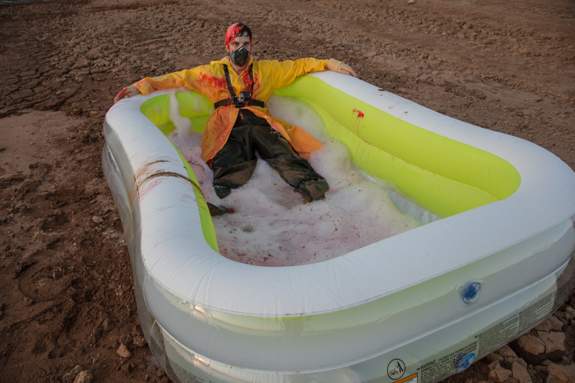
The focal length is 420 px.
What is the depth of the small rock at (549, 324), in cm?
165.1
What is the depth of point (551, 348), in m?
1.54
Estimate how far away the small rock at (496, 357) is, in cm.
153.2
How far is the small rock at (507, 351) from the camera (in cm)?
155.1
